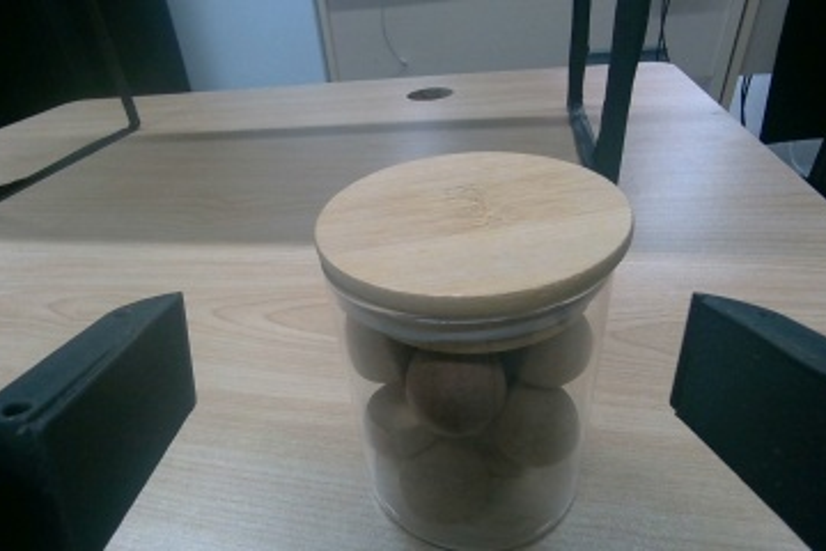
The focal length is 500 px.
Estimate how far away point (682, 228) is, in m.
0.258
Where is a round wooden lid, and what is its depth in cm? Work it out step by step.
Location: (466, 235)
Edge pixels: (315, 235), (629, 235)
Apparent size = 629 - 315 = 314 px
Real size ≈ 6.7 cm
Depth = focal length × real size / apparent size = 500 × 6.7 / 314 = 10.7 cm
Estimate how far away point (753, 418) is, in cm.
7.7
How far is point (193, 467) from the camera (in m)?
0.163
